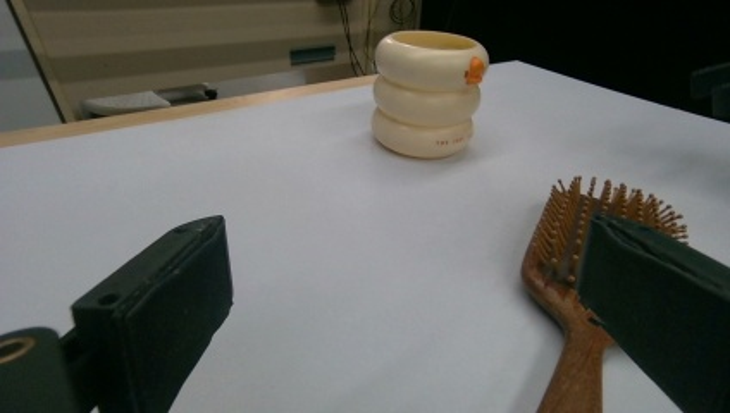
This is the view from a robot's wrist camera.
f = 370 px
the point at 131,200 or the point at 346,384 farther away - The point at 131,200.
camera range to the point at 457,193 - 312 mm.
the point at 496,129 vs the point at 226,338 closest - The point at 226,338.
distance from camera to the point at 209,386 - 168 mm.
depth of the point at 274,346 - 186 mm.
